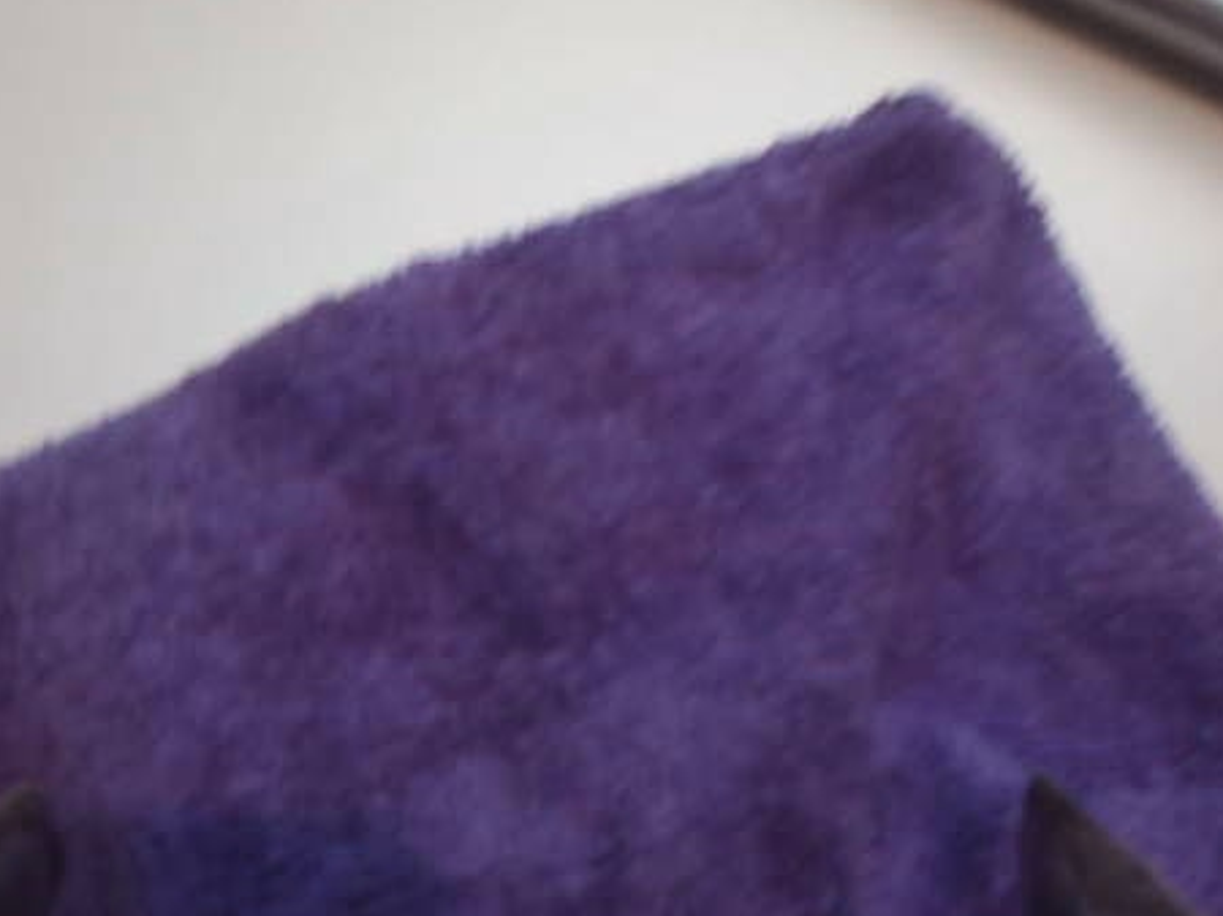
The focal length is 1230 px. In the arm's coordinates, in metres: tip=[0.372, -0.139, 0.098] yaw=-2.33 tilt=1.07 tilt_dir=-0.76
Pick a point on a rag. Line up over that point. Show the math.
Rag: pixel (580, 550)
Where the gripper would land: (549, 882)
Offset right in the image: about 0.002 m
Offset up in the image: about 0.033 m
Image right, in the arm's axes = (cos(yaw), sin(yaw)) = (cos(-2.33), sin(-2.33)) = (-0.688, -0.725)
Image up, in the arm's axes = (-sin(yaw), cos(yaw)) = (0.725, -0.688)
Move = offset right * image right + offset up * image up = 0.002 * (-0.688, -0.725) + 0.033 * (0.725, -0.688) = (0.023, -0.024) m
Goal = tip + move = (0.372, -0.139) + (0.023, -0.024) = (0.395, -0.163) m
Length of the move = sqrt(0.023^2 + (-0.024)^2) = 0.033 m
Lined up to begin with (within 0.02 m)? 0.033 >= 0.02, so no
